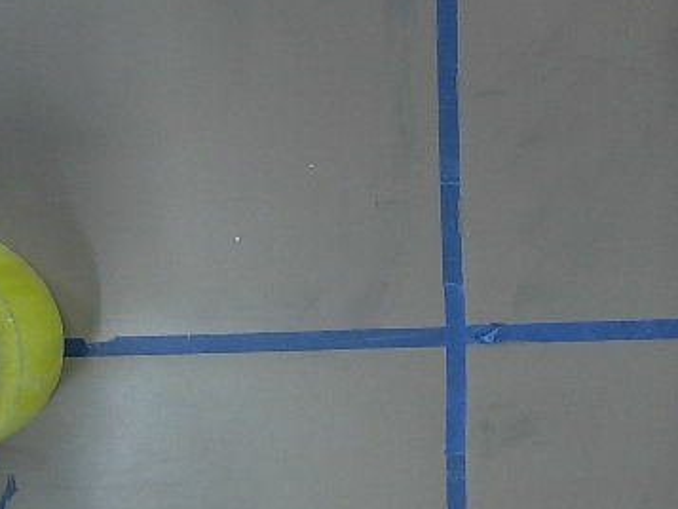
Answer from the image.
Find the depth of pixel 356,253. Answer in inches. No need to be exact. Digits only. 18
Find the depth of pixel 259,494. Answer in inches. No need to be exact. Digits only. 18
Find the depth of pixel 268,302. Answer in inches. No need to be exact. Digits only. 18
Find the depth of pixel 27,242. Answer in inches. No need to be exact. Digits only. 18
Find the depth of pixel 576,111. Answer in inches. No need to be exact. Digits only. 17
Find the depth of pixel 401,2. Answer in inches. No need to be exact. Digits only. 17
